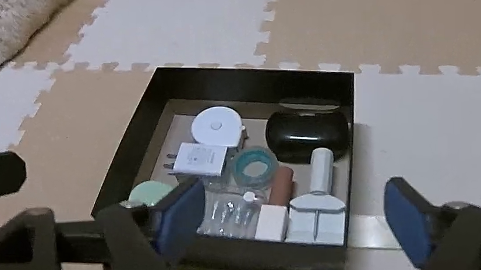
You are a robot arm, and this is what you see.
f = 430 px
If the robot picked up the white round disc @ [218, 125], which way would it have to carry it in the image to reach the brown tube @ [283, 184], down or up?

down

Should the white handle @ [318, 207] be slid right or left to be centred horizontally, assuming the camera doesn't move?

left

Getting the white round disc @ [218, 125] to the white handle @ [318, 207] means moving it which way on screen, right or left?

right

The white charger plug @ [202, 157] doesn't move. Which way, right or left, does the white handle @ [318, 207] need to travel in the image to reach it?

left

